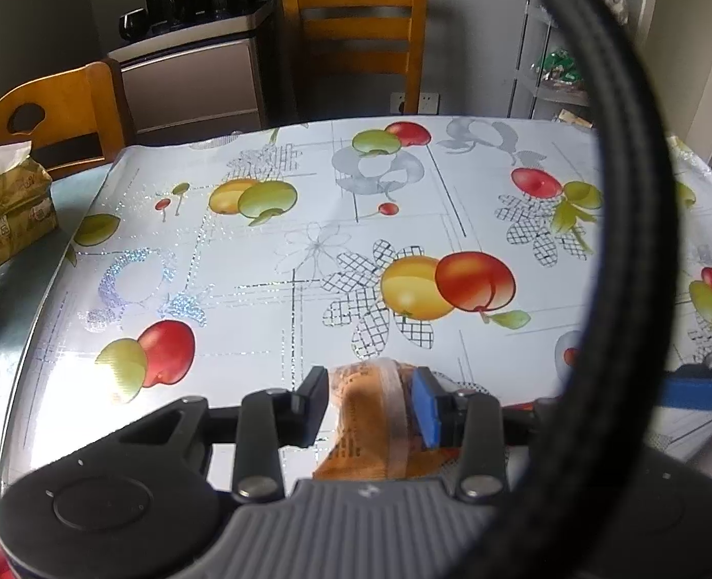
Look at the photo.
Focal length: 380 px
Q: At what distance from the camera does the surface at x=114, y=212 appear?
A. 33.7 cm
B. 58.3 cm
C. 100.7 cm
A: A
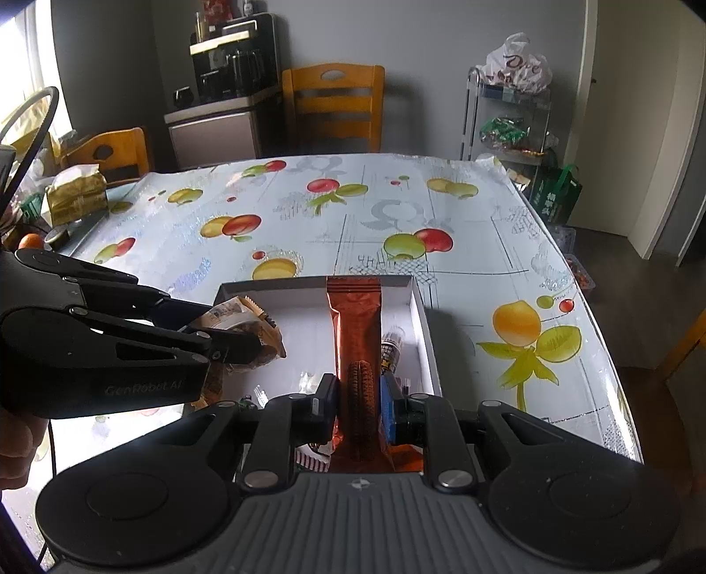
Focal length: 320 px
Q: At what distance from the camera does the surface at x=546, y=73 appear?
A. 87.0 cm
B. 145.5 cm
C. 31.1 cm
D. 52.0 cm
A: A
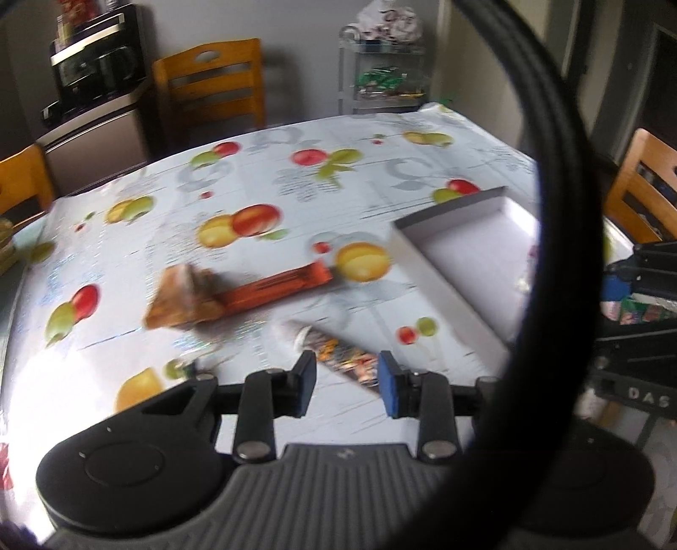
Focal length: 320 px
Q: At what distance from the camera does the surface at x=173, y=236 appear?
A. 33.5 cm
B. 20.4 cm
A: A
